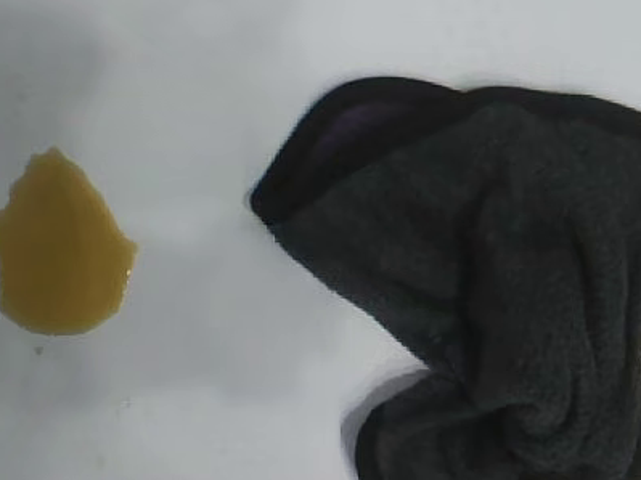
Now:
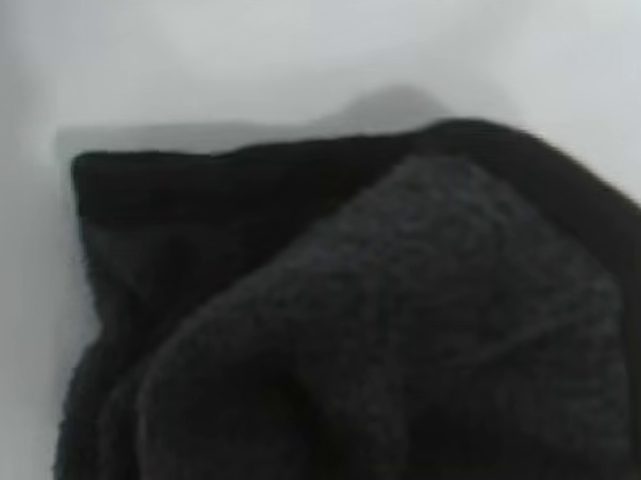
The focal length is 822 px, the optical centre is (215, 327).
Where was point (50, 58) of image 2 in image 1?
out of view
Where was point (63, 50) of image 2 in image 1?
out of view
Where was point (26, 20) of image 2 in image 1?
out of view
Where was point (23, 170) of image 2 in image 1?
out of view
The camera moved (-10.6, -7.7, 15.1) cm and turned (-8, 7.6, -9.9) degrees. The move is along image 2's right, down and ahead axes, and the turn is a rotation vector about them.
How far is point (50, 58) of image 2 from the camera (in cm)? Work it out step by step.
Match in image 1: out of view, so can't triangulate
Estimated depth ≈ 10.3 cm
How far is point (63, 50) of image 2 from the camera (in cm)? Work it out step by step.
Match in image 1: out of view, so can't triangulate
Estimated depth ≈ 10.3 cm
